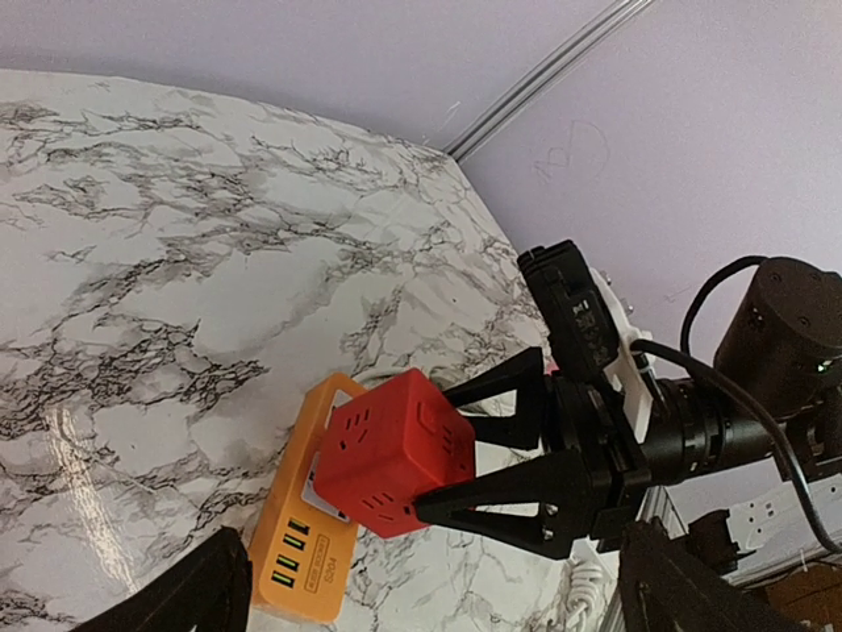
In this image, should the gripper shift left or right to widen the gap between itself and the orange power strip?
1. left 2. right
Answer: 2
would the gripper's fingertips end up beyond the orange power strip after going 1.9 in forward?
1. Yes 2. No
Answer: 2
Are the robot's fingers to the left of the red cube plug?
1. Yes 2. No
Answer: 2
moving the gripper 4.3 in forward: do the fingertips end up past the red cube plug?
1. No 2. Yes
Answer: 2
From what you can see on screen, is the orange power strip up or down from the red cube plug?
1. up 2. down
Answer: 2
